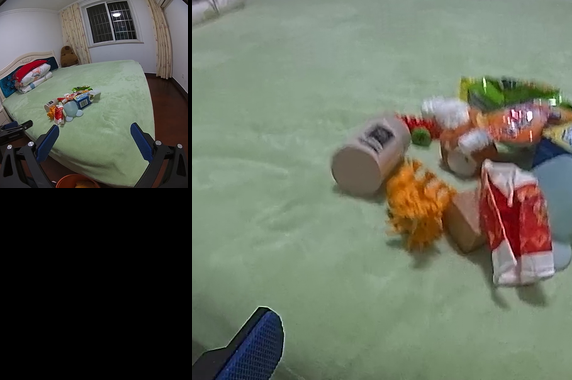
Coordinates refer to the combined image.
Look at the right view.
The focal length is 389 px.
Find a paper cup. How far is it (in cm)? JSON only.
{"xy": [369, 159], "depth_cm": 30.3}
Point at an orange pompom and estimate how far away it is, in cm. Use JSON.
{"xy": [416, 205], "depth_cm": 27.3}
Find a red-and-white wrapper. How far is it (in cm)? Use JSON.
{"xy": [516, 224], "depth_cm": 24.5}
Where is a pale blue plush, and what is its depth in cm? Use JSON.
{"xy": [569, 199], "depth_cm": 27.8}
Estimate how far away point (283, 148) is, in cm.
38.6
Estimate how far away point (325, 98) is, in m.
0.496
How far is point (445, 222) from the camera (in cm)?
28.8
